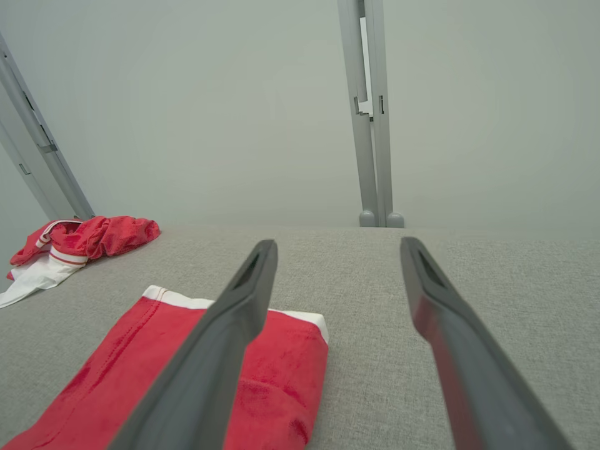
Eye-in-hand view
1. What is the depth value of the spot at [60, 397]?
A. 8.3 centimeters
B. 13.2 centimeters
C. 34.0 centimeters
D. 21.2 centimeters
D
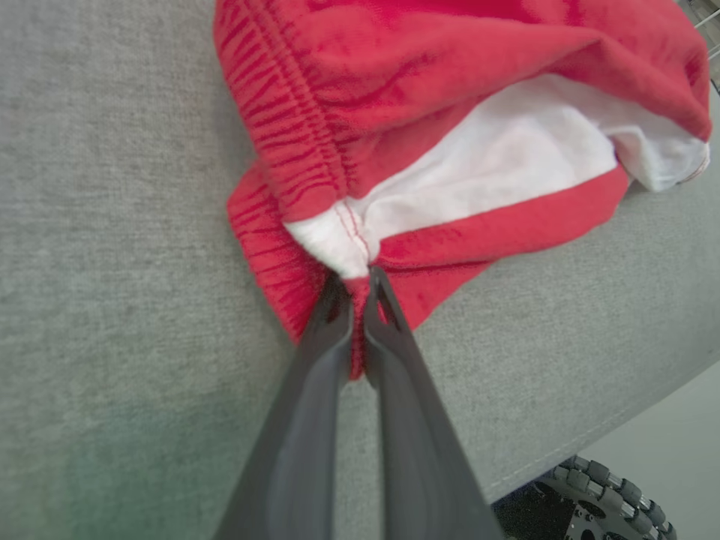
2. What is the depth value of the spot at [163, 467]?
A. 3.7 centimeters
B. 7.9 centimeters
B
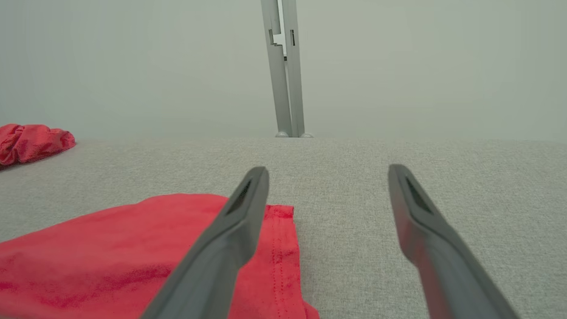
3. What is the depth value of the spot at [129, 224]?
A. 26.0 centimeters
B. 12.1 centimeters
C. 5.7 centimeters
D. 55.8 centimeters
A
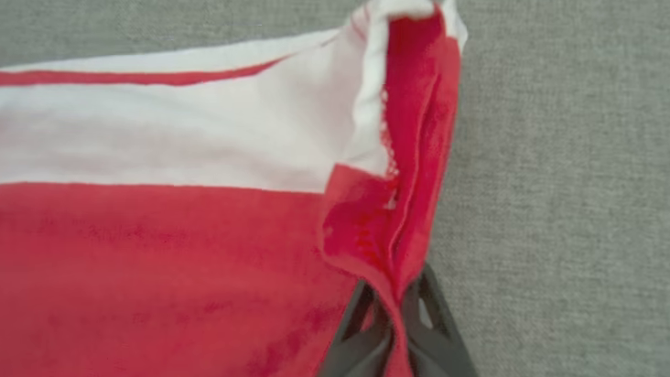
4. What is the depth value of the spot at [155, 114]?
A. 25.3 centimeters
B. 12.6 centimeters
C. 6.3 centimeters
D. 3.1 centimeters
B
